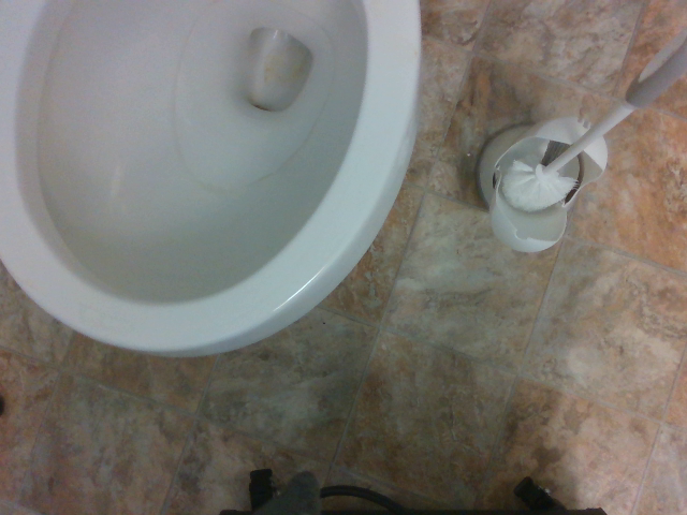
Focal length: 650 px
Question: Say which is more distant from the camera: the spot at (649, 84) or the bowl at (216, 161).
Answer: Probably the bowl at (216, 161).

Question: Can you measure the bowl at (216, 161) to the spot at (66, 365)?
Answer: It comes to 39.8 cm.

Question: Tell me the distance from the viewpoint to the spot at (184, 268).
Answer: The camera is 61.3 cm from the spot at (184, 268).

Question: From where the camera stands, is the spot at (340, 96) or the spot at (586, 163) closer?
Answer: The spot at (340, 96), it seems.

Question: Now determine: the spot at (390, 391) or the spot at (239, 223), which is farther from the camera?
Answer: The farther one is the spot at (390, 391).

